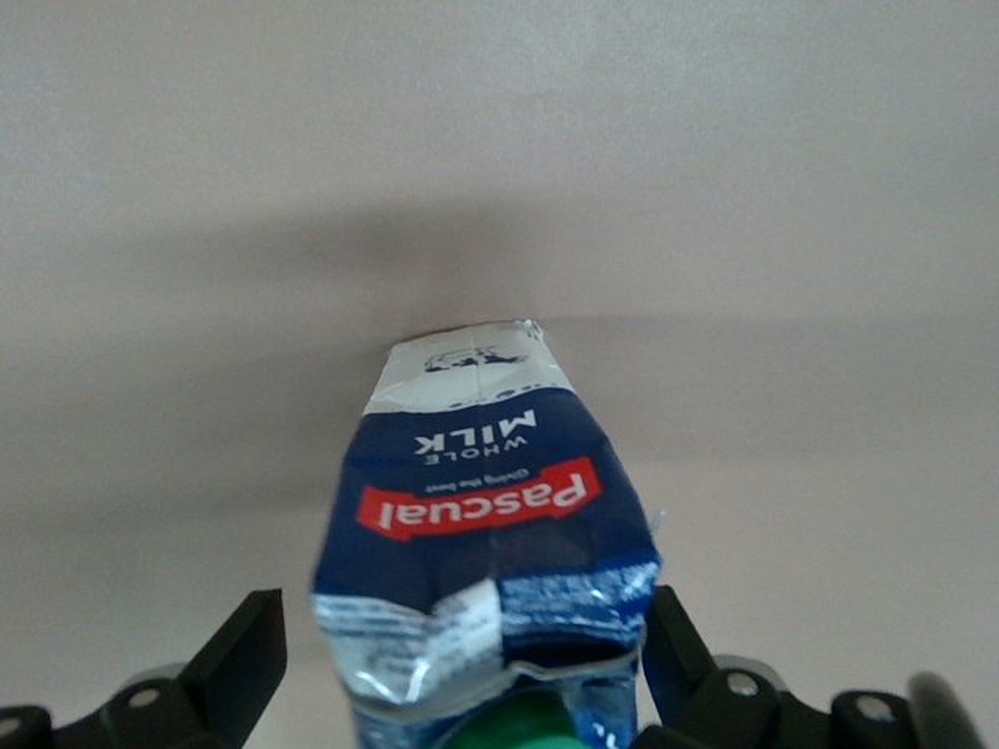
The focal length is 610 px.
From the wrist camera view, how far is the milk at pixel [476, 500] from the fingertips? The milk at pixel [476, 500] is 3.6 cm away.
